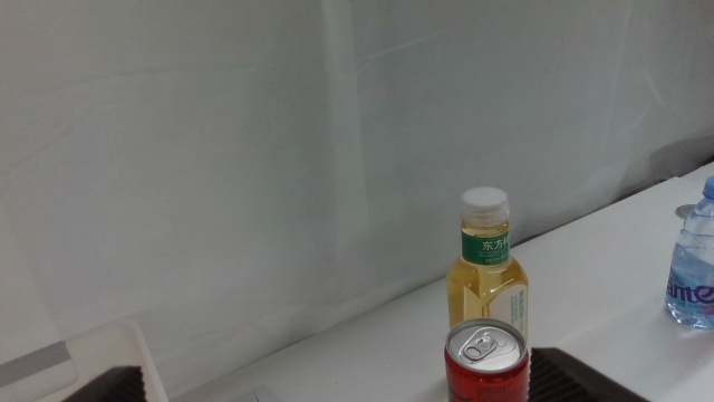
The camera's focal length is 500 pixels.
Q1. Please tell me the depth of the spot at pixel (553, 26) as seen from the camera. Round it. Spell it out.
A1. Fifty-eight centimetres

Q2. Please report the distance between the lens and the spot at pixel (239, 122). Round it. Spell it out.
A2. Forty-four centimetres

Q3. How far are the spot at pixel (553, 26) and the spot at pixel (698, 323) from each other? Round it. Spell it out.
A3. Thirty-five centimetres

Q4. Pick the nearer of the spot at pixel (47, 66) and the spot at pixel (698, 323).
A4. The spot at pixel (47, 66)

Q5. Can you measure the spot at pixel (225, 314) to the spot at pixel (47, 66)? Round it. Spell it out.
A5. Twenty-seven centimetres

